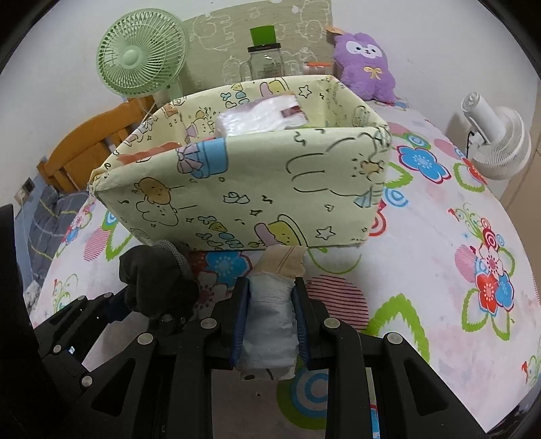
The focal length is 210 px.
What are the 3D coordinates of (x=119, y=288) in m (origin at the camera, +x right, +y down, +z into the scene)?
(-0.147, 0.056, 0.161)

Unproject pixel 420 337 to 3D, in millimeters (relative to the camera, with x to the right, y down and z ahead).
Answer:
(102, 72, 100)

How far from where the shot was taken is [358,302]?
12.6 cm

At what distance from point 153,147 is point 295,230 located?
6.22 inches

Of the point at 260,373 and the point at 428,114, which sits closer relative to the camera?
the point at 260,373

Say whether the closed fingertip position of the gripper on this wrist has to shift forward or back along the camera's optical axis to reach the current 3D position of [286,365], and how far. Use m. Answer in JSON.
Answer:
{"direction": "back", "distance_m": 0.049}

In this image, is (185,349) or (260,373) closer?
(185,349)

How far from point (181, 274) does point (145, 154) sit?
0.263ft

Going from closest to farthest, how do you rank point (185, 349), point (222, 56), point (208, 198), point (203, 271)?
point (185, 349), point (208, 198), point (203, 271), point (222, 56)

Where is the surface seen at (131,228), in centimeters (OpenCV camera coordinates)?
(-10.8, -0.3, 13.7)

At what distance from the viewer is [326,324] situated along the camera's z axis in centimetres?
7.6

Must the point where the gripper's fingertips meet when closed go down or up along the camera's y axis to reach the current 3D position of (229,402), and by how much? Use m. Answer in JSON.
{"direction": "down", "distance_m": 0.072}

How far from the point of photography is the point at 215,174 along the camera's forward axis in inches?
3.99

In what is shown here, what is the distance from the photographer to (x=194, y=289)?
139 mm

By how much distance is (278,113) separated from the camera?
4.05 inches

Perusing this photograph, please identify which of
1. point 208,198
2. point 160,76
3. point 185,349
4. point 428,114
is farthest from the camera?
point 428,114

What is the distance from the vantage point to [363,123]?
0.100 metres

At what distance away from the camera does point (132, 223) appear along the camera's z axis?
13.1 cm

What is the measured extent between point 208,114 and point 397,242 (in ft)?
0.759

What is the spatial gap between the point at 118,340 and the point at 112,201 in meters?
0.120

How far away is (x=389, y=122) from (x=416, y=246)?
0.860ft

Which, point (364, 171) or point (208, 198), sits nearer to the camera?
point (364, 171)

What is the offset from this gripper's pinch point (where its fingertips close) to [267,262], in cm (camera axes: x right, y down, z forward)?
(-0.2, -1.8, -0.8)

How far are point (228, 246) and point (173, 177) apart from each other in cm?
7.2

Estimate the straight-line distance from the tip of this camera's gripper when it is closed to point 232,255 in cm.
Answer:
5.0

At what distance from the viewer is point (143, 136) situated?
0.514 ft

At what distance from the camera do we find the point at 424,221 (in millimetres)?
154
